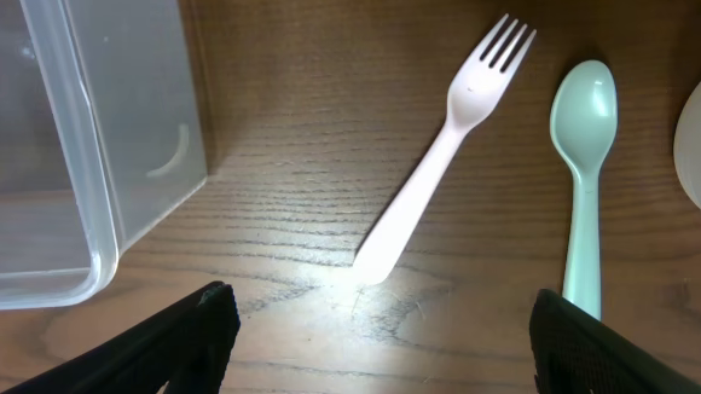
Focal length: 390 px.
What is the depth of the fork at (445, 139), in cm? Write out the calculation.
Physical size ≈ 16.6 cm
Opposite edges: (363, 282), (516, 20)
Size in pixels = √((516 − 363)² + (282 − 20)²) = 303 px
Depth = focal length × physical size ÷ size in pixels = 390 × 16.6 ÷ 303 = 21.4 cm
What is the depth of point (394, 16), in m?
0.195
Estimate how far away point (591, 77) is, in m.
0.188
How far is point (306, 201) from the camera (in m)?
0.224
